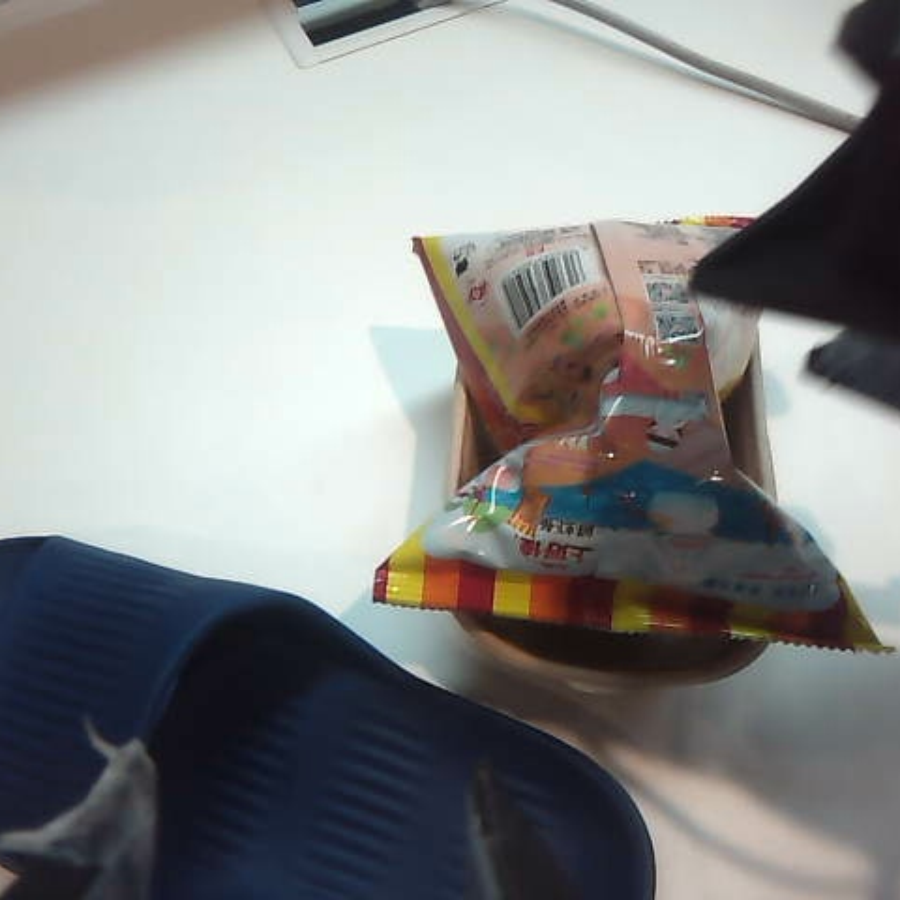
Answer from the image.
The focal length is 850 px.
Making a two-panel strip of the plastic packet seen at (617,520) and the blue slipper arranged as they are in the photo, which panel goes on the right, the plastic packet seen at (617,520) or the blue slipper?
the plastic packet

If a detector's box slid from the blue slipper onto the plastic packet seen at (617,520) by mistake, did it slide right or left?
right

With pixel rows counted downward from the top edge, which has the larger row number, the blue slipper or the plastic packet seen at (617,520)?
the blue slipper

